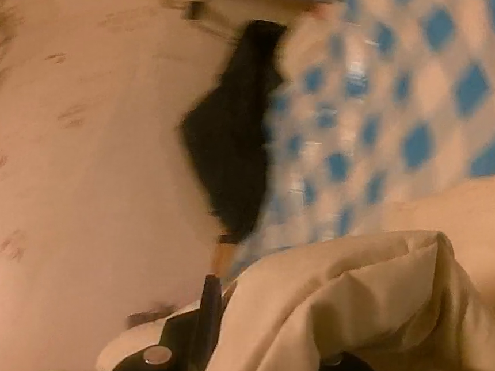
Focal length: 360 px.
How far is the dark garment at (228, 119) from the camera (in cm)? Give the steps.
Physical span ≈ 52.2 cm
Endpoints: (215, 215), (241, 34)
Span in the image = √((241 - 215)² + (215 - 34)²) = 183 px
Distance = focal length × physical span / span in the image = 360 × 52.2 / 183 = 102.7 cm
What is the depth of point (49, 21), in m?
1.216
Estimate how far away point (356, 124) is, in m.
0.597
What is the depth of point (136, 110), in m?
1.197
